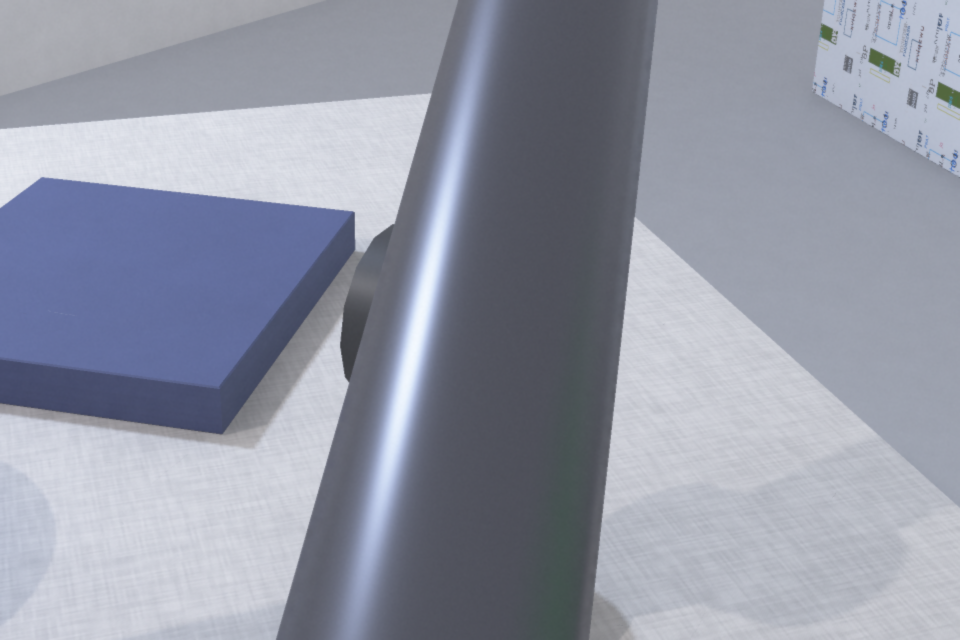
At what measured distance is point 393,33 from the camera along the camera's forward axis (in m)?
3.911

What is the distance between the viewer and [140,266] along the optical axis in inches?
30.97

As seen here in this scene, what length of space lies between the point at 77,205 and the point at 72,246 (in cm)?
6.0

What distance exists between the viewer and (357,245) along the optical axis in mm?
883

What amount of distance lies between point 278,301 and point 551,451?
53.2cm

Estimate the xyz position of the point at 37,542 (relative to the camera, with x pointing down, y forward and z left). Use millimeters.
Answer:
(93, 605, 185)

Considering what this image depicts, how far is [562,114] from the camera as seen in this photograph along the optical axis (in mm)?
293

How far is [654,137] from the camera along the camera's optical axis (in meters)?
3.228

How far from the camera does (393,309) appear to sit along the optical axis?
0.851ft

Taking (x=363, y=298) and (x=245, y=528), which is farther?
(x=245, y=528)

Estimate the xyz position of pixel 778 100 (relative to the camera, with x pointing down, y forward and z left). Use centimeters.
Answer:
(-52.9, 348.7, -71.9)

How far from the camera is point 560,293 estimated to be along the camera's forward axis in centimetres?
26.0

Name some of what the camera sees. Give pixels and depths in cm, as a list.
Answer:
- box (155, 298): 75.2 cm

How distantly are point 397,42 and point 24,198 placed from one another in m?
3.042

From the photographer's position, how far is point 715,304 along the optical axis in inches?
32.43

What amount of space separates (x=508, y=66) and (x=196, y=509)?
377 mm

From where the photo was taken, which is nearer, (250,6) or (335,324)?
(335,324)

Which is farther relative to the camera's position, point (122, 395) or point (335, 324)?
point (335, 324)
